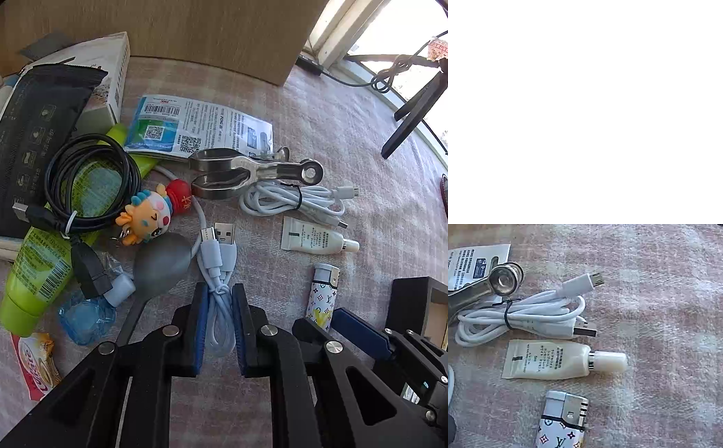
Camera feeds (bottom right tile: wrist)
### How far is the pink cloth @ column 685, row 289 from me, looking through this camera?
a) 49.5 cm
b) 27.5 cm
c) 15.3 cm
c)

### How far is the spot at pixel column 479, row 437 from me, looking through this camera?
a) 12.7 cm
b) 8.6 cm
a)

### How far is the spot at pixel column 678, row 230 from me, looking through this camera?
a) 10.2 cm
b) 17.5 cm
b)

